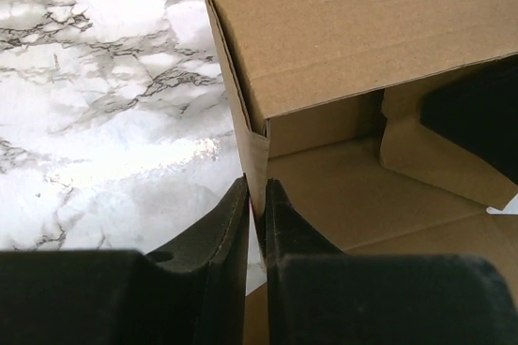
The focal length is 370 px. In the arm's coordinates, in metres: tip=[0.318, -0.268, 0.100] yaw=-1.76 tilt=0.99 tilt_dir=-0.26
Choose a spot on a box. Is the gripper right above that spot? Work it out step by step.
Box: pixel (333, 47)
Where the gripper would land: (251, 188)
Gap right in the image ≈ 0.016 m
Gap up in the image ≈ 0.036 m
Image right, in the arm's axes = (cos(yaw), sin(yaw)) = (cos(-1.76), sin(-1.76)) = (-0.188, -0.982)
Image up, in the arm's axes = (-sin(yaw), cos(yaw)) = (0.982, -0.188)
Move = gap right × image right + gap up × image up = 0.016 × (-0.188, -0.982) + 0.036 × (0.982, -0.188) = (0.032, -0.022) m
Goal = tip + move = (0.318, -0.268) + (0.032, -0.022) = (0.350, -0.290) m
Distance to move = √(0.032² + (-0.022)²) = 0.039 m
Lined up (within 0.02 m)? 0.039 ≥ 0.02, so no
